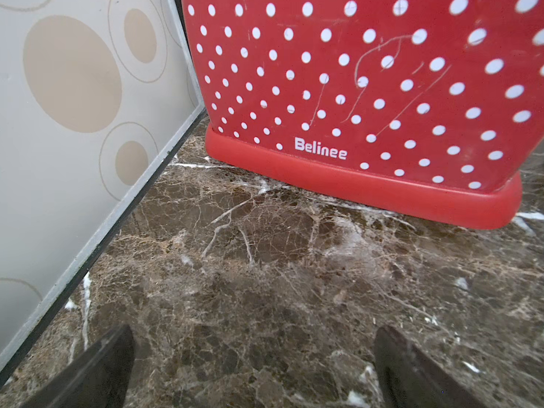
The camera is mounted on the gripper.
what is distance of the spot at (319, 150) to the camera
I need it in cm.
Answer:
20.7
Tell me how much more distant the spot at (149, 160) is than the spot at (97, 360). I need it in cm.
Answer:
28.2
Which one is more distant from the lens: the spot at (218, 173) or the spot at (224, 216)?
Answer:
spot at (218, 173)
How far from the spot at (218, 173) is the spot at (115, 34)? I need it in cm.
Answer:
20.0
Need depth of the spot at (208, 348) from the camera. I need it in cm.
Answer:
16.8
